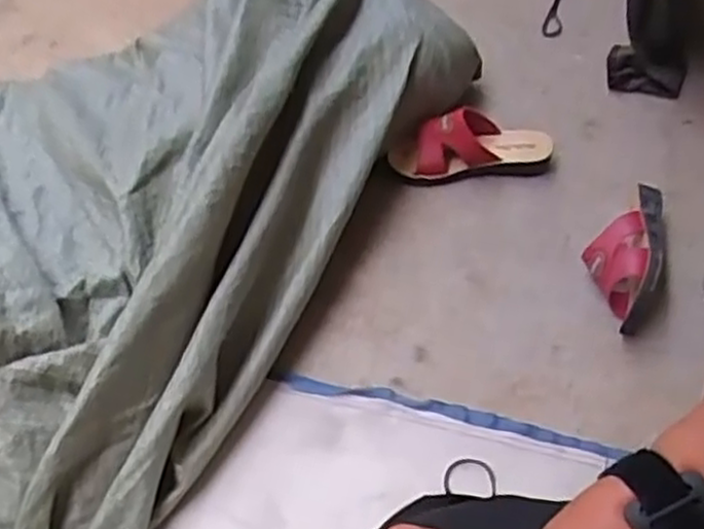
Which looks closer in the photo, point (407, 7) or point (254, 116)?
point (254, 116)

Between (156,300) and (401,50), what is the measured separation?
0.515 m

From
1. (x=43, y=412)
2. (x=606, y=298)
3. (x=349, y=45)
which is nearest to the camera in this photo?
(x=43, y=412)

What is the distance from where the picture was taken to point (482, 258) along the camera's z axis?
3.483 feet

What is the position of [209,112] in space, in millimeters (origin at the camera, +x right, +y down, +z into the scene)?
(-177, -187, 1054)

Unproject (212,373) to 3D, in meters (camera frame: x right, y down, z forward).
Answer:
(-0.151, 0.122, 0.874)

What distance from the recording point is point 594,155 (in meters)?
1.188

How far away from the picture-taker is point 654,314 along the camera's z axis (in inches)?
38.13

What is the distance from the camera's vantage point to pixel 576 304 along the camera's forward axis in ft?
3.329

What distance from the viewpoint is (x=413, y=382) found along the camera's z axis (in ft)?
3.120

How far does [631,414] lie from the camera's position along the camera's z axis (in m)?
0.888

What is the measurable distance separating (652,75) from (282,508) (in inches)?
35.73

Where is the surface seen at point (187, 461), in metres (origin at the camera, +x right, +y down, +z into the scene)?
(-0.179, 0.219, 0.864)

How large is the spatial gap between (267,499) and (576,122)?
75.8cm

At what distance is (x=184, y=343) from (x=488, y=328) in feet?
1.245

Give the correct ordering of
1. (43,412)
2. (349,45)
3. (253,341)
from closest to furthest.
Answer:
(43,412), (253,341), (349,45)

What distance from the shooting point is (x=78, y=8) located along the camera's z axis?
1.538 meters

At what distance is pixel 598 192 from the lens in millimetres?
1140

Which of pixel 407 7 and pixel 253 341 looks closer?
pixel 253 341

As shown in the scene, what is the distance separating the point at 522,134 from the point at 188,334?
1.941 ft

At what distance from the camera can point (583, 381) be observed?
3.047 ft

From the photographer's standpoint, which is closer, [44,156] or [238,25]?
[44,156]

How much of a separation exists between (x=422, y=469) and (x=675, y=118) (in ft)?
2.426
